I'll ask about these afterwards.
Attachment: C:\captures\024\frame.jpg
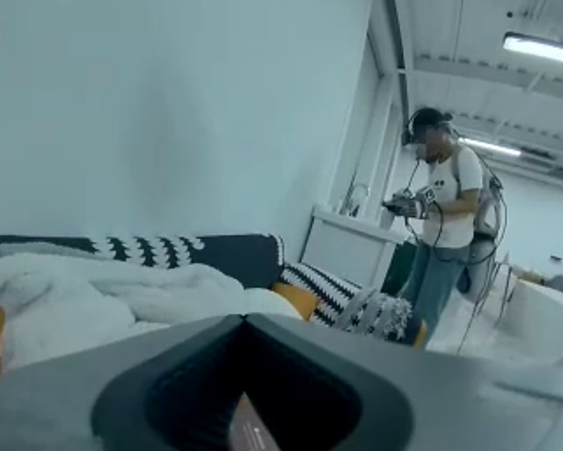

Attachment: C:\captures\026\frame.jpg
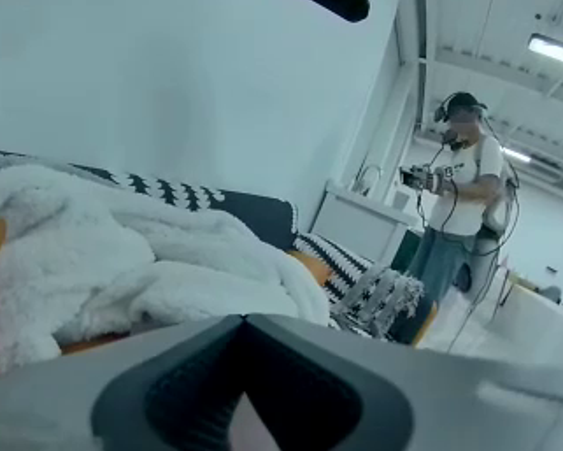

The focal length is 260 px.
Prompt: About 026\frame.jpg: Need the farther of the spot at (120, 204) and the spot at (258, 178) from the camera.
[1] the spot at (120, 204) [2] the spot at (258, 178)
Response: 2

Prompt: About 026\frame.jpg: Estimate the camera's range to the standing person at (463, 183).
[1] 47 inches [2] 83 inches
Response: 1

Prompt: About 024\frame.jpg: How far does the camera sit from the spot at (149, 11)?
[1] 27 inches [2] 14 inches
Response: 2

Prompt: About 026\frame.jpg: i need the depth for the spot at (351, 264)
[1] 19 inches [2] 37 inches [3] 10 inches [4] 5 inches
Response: 2

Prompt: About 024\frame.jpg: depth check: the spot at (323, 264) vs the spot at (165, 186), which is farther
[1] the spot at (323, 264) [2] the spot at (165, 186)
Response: 1

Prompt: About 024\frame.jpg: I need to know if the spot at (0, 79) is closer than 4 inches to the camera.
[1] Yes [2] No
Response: 2

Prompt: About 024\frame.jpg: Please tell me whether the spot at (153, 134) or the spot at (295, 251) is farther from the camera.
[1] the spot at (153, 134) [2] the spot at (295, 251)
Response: 2

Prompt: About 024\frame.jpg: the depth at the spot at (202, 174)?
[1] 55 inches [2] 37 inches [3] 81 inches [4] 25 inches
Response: 4

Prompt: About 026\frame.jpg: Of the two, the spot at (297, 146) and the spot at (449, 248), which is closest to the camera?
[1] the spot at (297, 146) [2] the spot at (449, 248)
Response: 1

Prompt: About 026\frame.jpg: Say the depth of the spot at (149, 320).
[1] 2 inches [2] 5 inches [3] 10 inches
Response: 3

